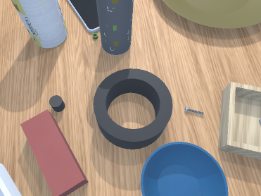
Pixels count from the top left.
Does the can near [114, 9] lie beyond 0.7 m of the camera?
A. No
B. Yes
A.
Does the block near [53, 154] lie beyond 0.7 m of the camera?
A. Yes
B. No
B.
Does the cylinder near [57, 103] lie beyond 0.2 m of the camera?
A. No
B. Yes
B.
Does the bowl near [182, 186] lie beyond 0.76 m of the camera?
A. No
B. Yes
A.
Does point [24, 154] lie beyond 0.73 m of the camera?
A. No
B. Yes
A.
